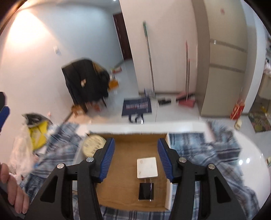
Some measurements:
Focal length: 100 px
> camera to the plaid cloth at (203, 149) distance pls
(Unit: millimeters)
around 214 millimeters
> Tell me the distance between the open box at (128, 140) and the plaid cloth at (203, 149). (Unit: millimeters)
around 205 millimeters
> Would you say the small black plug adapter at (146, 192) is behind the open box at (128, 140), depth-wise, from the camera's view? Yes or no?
no
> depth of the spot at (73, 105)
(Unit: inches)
around 65.6 inches
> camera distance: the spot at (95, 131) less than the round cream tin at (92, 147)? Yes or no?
no
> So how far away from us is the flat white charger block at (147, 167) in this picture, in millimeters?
around 210 millimeters
